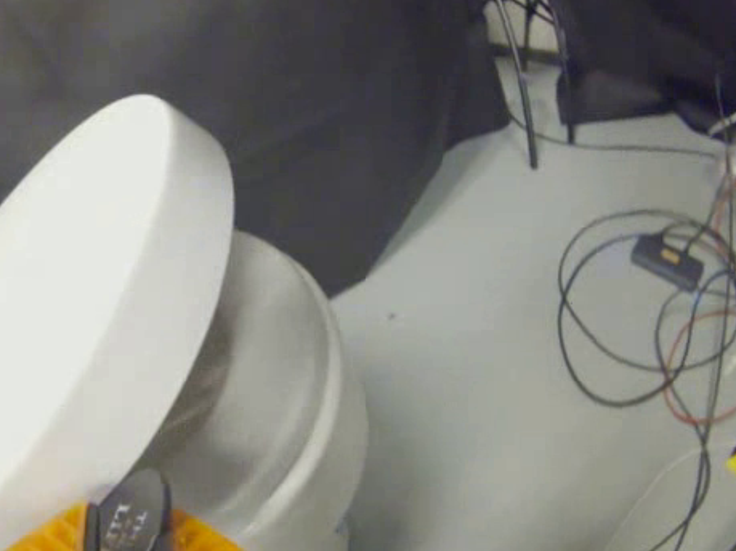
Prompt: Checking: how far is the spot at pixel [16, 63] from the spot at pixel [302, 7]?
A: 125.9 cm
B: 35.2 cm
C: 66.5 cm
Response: B: 35.2 cm

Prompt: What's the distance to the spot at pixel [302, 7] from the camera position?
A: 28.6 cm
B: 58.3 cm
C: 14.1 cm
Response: B: 58.3 cm

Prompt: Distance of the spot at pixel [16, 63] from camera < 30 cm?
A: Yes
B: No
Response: B: No

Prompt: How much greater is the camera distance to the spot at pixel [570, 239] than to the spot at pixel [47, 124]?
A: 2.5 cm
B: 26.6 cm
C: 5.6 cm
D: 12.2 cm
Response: B: 26.6 cm

